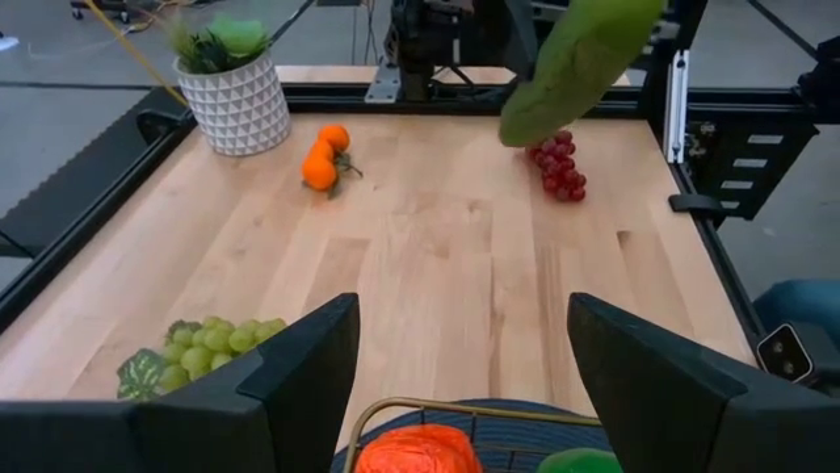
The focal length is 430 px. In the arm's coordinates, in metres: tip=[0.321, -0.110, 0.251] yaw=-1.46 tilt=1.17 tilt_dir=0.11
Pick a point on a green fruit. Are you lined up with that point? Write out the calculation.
Green fruit: at (171, 375)
Where the gripper would land if lowered vertically: below the picture
Error right in the picture ≈ -0.220 m
Error up in the picture ≈ 0.111 m
Picture right, in the arm's axes = (cos(yaw), sin(yaw)) = (cos(-1.46), sin(-1.46)) = (0.111, -0.994)
Picture up, in the arm's axes = (-sin(yaw), cos(yaw)) = (0.994, 0.111)
Move = error right × picture right + error up × picture up = -0.220 × (0.111, -0.994) + 0.111 × (0.994, 0.111) = (0.086, 0.231) m
New position = tip + move = (0.321, -0.110) + (0.086, 0.231) = (0.407, 0.121) m
Length of the move = √(0.086² + 0.231²) = 0.246 m
Lined up (within 0.02 m)? 0.246 ≥ 0.02, so no
